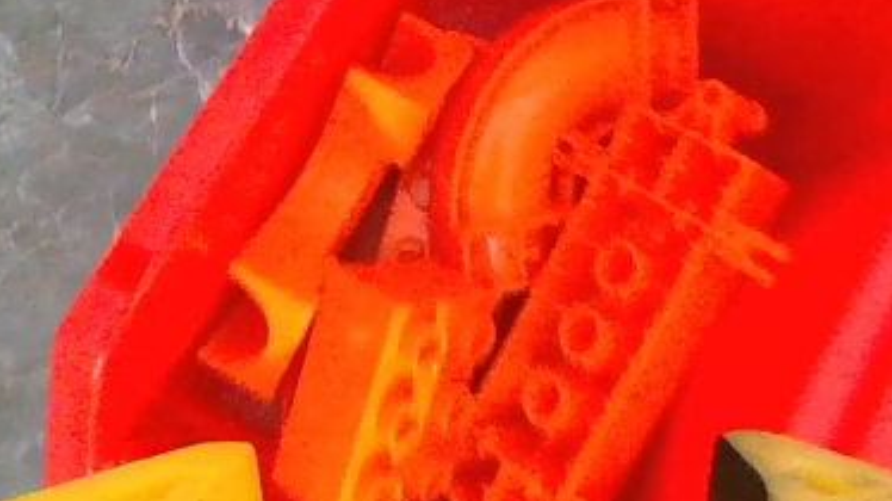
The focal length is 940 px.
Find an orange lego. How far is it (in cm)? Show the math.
Pixel: (382, 118)
Opposite edges: (224, 376), (431, 24)
Apparent size = sqrt((431 - 224)^2 + (376 - 24)^2) = 408 px
Actual size: about 8.8 cm
Distance = focal length * actual size / apparent size = 940 * 8.8 / 408 = 20.3 cm
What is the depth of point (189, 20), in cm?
24.3
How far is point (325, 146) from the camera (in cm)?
20.0
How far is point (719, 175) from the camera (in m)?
0.187
